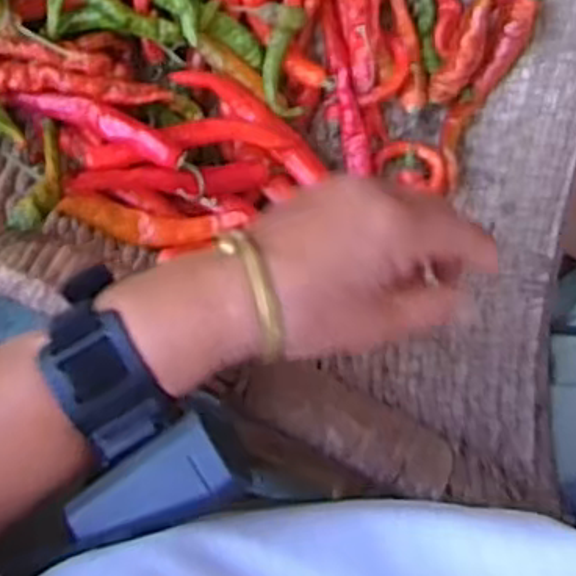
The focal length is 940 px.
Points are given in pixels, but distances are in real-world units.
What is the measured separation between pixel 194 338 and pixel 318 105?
0.207 metres

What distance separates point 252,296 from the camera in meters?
0.358

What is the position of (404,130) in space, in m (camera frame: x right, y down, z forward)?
(0.066, -0.089, 0.529)

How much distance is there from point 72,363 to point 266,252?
0.086 meters

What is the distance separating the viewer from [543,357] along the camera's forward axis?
509 millimetres

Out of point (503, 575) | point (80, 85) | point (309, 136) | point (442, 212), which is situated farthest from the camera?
point (309, 136)

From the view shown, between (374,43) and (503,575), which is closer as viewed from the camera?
(503,575)

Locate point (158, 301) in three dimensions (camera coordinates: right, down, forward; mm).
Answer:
(-49, 5, 358)

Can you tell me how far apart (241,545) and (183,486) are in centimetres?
3.1

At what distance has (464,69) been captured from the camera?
50.8 centimetres

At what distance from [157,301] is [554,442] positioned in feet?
0.787

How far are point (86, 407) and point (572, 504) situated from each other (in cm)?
25.5

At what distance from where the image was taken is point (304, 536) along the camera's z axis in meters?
0.359

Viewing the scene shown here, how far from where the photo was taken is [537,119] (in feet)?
1.702

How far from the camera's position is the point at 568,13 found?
0.518 meters

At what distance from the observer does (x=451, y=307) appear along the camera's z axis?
1.293 feet

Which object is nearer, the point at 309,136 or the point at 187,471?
the point at 187,471

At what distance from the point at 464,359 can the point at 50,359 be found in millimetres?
232

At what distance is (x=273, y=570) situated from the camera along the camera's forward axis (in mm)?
344

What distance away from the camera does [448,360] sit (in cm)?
49.9

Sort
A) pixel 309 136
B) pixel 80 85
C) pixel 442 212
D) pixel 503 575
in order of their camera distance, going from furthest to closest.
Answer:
pixel 309 136, pixel 80 85, pixel 442 212, pixel 503 575

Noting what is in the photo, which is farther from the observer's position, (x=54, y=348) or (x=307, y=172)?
(x=307, y=172)

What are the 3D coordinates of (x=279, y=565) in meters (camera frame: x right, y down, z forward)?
(-0.003, 0.101, 0.346)
